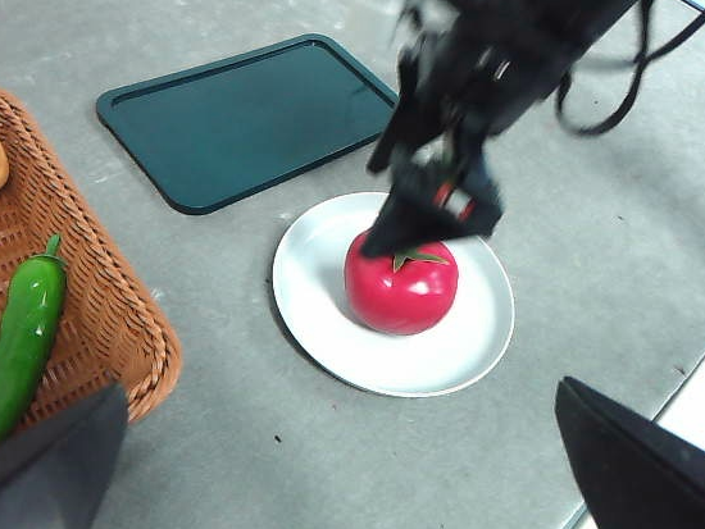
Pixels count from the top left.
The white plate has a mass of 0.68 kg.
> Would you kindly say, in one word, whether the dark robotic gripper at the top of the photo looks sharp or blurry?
Blurry
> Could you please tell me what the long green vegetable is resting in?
A woven basket
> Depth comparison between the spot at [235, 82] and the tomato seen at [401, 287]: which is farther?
the spot at [235, 82]
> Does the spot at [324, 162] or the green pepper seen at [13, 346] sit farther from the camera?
the spot at [324, 162]
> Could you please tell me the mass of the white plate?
0.68 kg
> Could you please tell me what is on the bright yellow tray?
The tray is dark green, and empty
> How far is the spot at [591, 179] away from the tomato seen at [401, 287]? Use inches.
12.4 in
